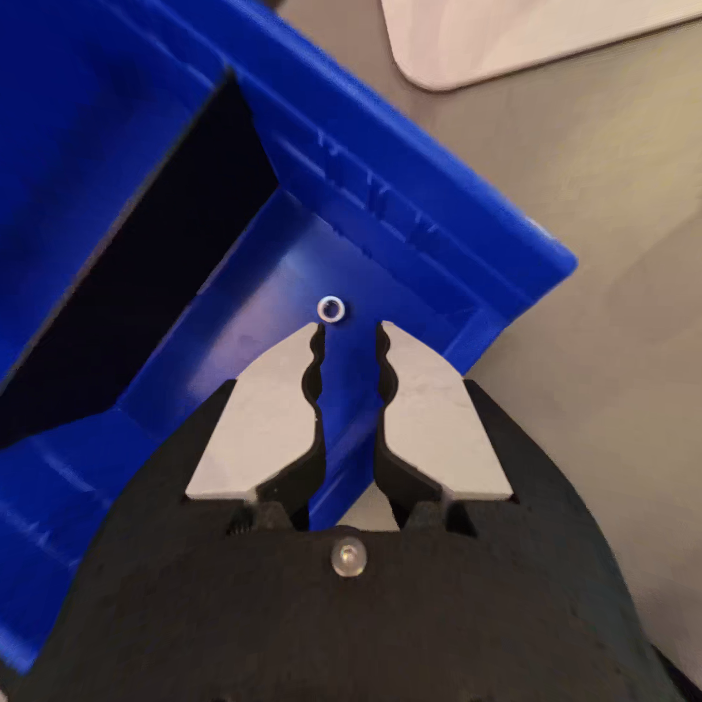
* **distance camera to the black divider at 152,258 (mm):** 139
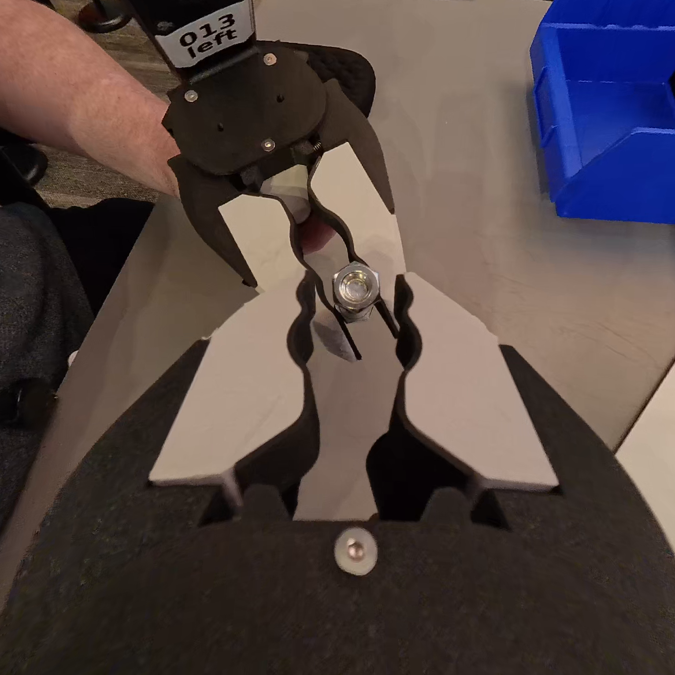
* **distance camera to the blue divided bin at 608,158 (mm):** 222
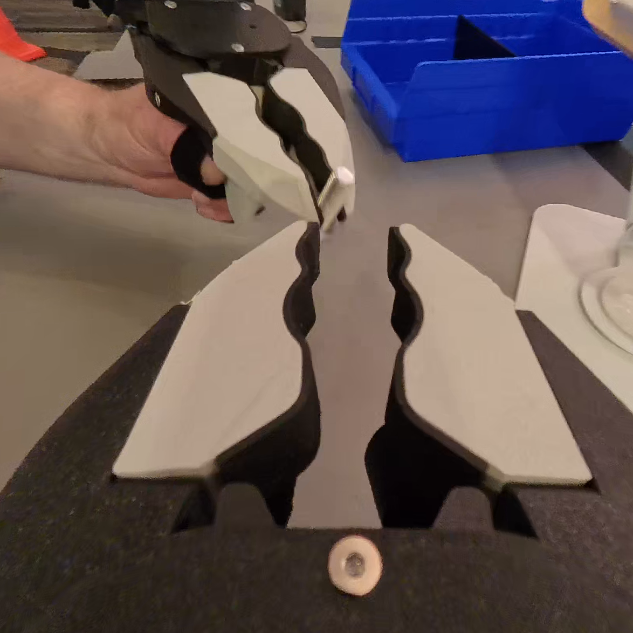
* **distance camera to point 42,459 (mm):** 69
